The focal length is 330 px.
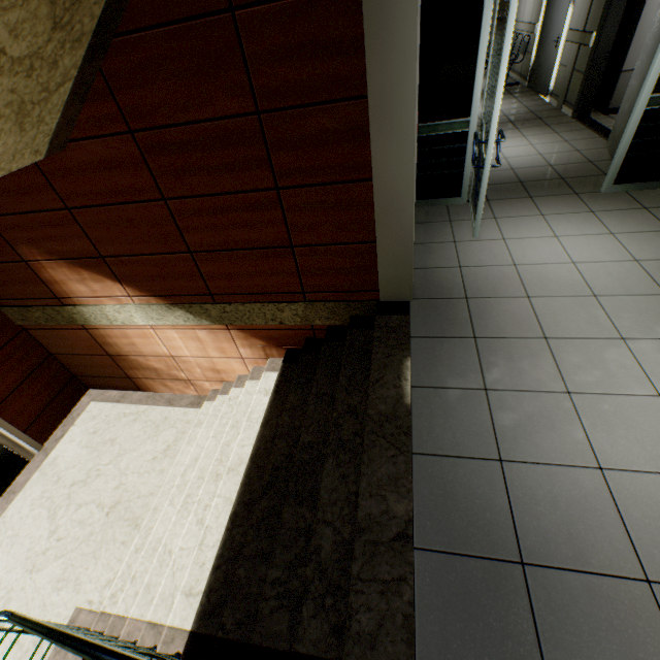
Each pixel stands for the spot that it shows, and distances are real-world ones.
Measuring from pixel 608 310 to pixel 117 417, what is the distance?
594cm

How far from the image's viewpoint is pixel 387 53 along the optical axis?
6.13 ft

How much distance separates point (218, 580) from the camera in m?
2.29

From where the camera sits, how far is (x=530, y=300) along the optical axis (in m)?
2.82

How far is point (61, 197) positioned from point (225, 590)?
3.44 meters

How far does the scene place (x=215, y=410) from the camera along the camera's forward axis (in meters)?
4.21

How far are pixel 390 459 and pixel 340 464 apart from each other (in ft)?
1.23

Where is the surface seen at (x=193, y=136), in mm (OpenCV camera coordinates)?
(-983, -1392, 2375)

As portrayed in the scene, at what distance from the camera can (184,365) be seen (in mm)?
4438

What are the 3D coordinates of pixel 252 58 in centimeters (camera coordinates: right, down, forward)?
(-47, -165, 201)

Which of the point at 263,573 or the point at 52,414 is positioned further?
the point at 52,414

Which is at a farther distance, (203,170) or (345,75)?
(203,170)

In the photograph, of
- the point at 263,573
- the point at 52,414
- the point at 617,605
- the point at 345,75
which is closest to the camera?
the point at 617,605

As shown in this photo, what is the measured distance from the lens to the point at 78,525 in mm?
3766

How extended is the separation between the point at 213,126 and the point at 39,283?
9.85ft

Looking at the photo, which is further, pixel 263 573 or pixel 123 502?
pixel 123 502

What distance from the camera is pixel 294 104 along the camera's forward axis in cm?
214

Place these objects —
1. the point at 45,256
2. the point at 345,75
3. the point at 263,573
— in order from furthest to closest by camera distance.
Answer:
the point at 45,256 > the point at 263,573 > the point at 345,75

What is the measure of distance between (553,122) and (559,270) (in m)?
4.94

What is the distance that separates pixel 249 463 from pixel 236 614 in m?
1.05

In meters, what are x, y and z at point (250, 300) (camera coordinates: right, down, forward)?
(-0.83, -0.30, 3.41)

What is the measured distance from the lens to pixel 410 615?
4.86ft

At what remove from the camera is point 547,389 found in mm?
2191
